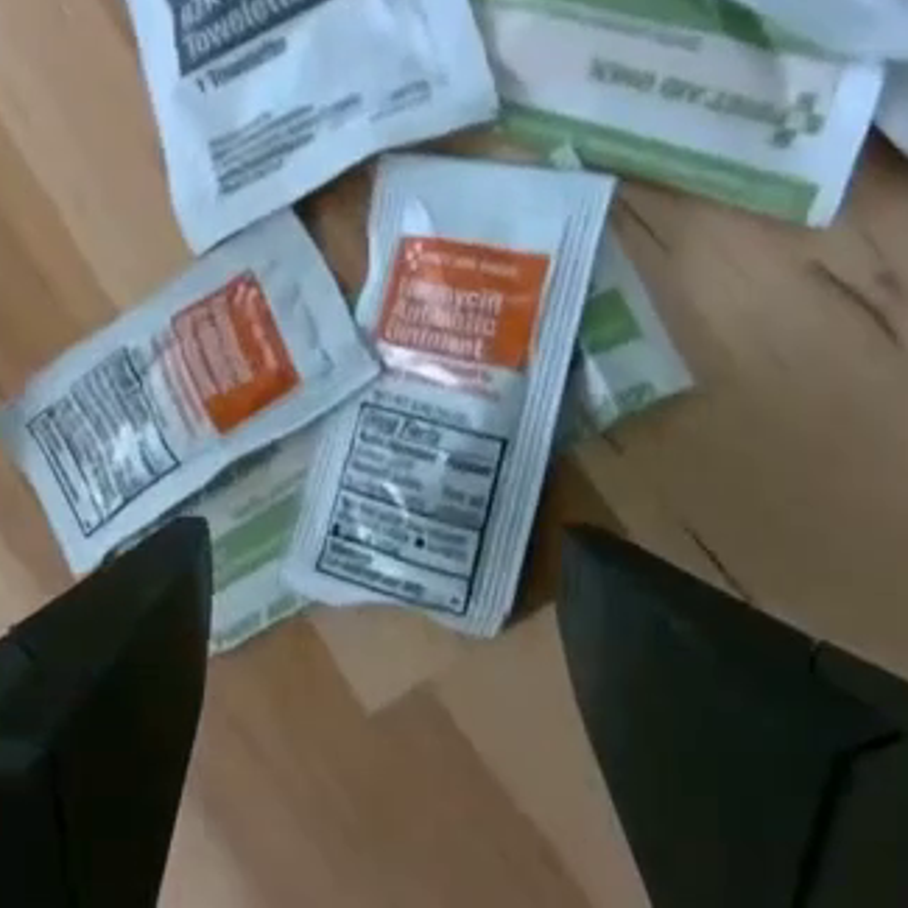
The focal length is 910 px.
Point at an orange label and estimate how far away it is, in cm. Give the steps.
Position in the image: (467, 289)
Opposite edges: (388, 281), (535, 316)
Span in the image = sqrt((535 - 388)**2 + (316 - 281)**2) = 151 px
True span ~ 2.0 cm
Distance = focal length * true span / span in the image = 910 * 2.0 / 151 = 12.1 cm
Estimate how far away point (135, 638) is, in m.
0.073
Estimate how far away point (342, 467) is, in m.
0.125
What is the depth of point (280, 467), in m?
0.128
